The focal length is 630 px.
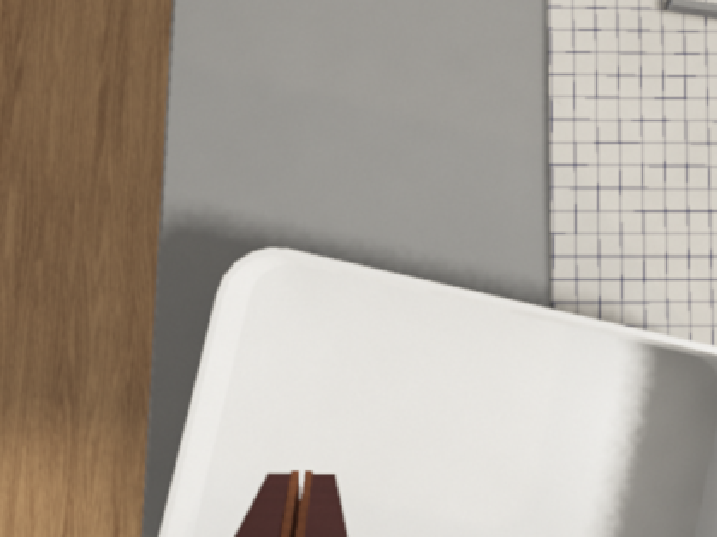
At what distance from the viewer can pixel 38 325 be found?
0.90 meters

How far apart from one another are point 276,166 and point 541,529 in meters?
0.20

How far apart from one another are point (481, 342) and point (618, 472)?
8.6 centimetres

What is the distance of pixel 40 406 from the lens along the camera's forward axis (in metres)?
0.89

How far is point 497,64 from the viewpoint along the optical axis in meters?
0.29

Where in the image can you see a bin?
(488, 445)

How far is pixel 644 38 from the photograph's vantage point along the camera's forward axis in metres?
0.29

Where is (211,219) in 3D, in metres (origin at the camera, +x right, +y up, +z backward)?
(-0.067, 0.022, -0.287)

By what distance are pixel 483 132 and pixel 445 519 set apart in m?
0.18

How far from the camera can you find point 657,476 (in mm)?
279

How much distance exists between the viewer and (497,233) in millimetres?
289

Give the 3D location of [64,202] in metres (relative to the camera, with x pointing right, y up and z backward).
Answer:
(-0.419, 0.094, -0.908)

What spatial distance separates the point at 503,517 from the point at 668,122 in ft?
0.65

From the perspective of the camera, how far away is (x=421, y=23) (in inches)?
11.54

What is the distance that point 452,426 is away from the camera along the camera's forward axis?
279 mm
